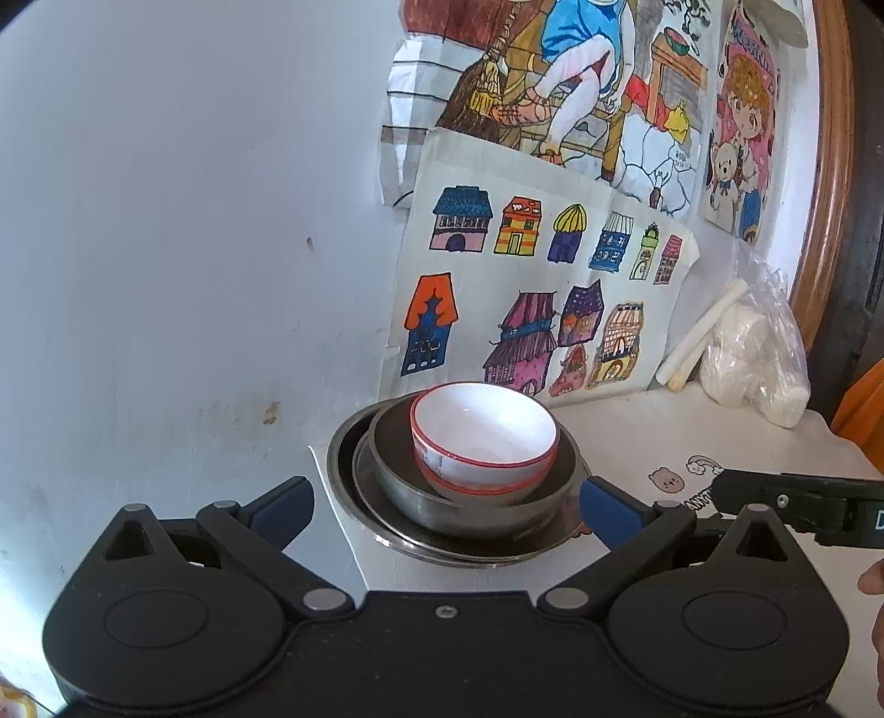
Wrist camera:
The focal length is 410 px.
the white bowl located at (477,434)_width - 8.4 cm.
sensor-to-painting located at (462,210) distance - 27.6 cm.
